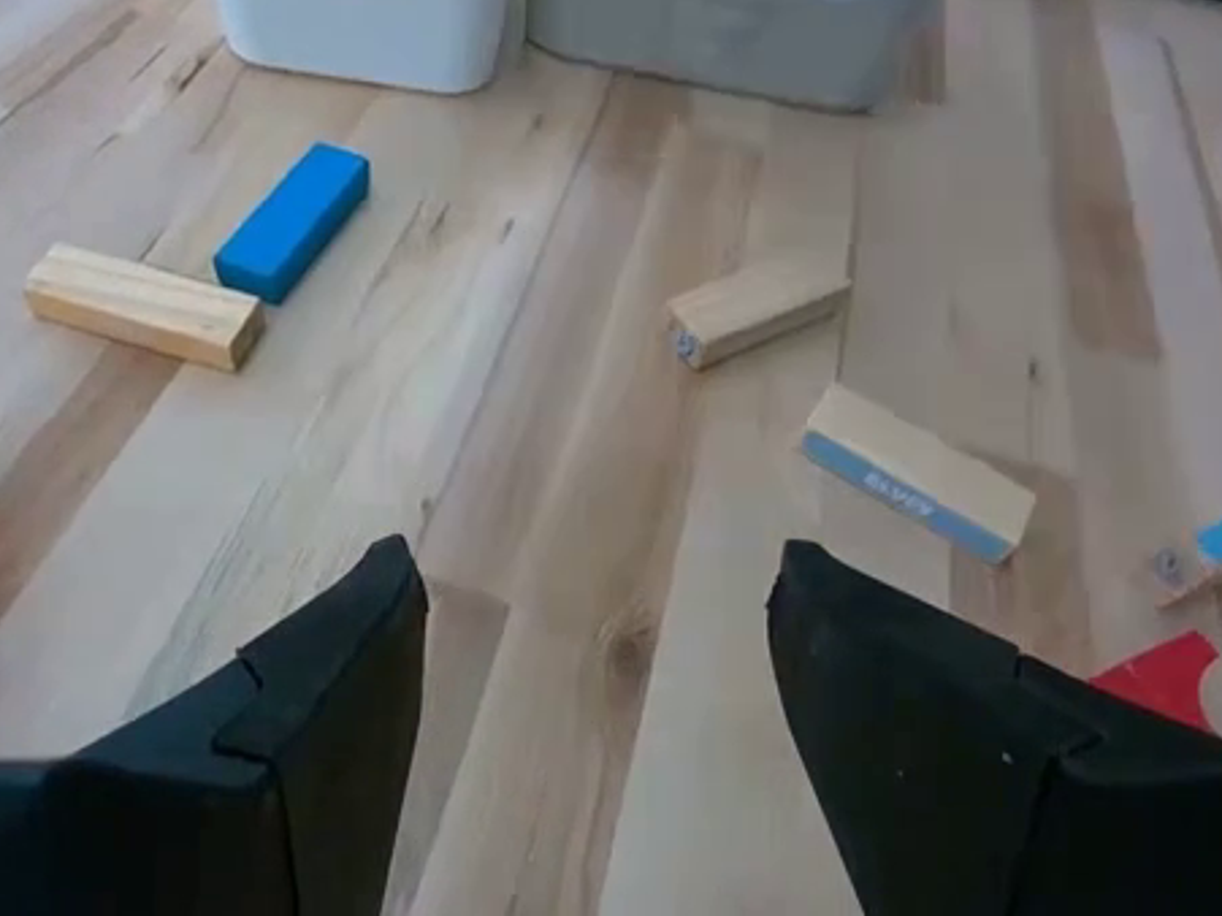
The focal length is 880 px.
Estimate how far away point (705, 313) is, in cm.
32.0
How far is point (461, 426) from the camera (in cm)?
29.6
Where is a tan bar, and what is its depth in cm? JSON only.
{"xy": [142, 304], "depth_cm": 29.2}
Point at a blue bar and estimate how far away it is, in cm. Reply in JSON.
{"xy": [291, 218], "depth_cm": 32.4}
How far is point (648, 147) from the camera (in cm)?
39.8
